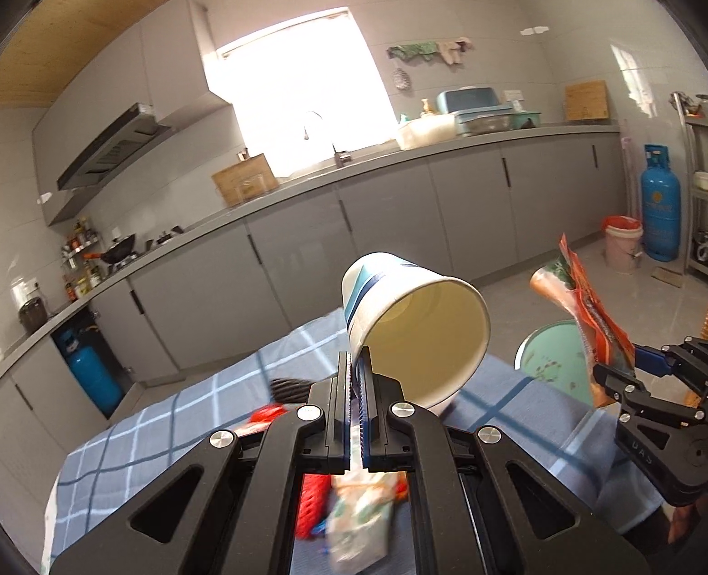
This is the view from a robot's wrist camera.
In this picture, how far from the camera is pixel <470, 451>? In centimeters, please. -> 6.5 cm
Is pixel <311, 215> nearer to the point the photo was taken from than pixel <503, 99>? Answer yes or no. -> Yes
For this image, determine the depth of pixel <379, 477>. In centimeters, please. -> 19.4 cm
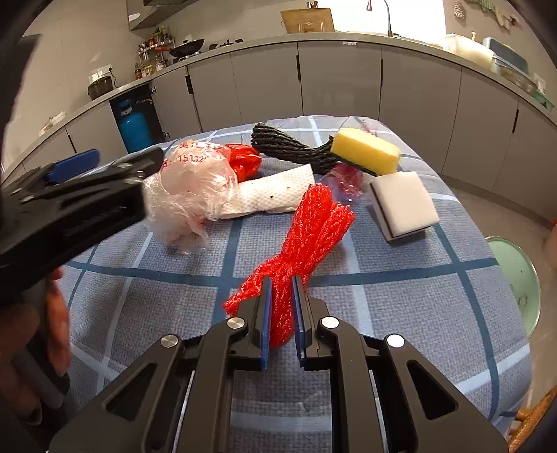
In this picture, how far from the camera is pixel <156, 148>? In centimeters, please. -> 12.3 cm
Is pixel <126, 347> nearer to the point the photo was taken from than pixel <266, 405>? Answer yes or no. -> No
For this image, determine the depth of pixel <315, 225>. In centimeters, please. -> 13.2 cm
